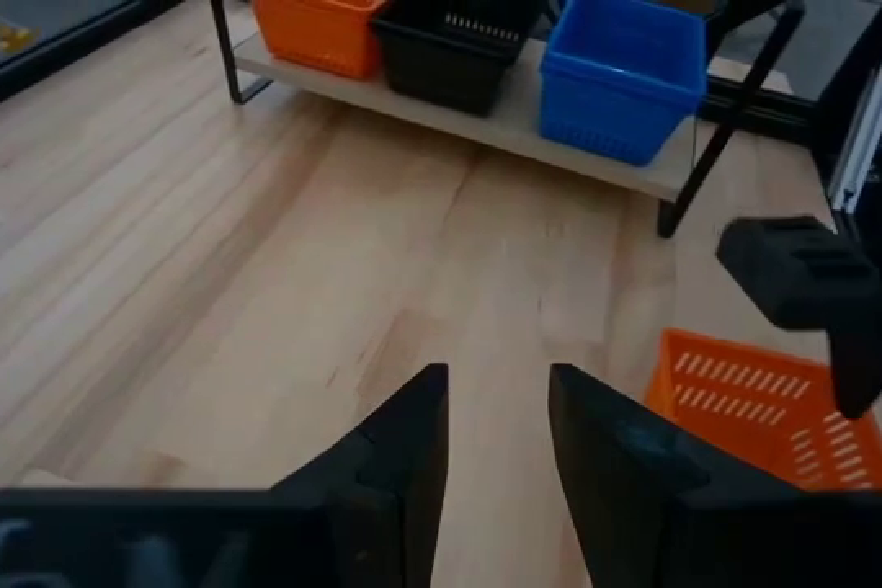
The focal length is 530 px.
The shelf board at (507, 131) lies roughly 14.2 inches from the fingertips.
To center on the blue basket at (619, 79), the arm must translate right.
Distance from the claw tips to the black basket at (451, 41) is estimated at 13.8 inches.
Depth-wise, along the approach, the blue basket at (619, 79) lies in front of the fingers by 11.8 inches.
The orange basket at (317, 35) sits 16.0 inches from the gripper's fingertips.
In tool coordinates, the vertical delta from the gripper's pointing axis to the blue basket at (619, 79) is 2.9 inches up.
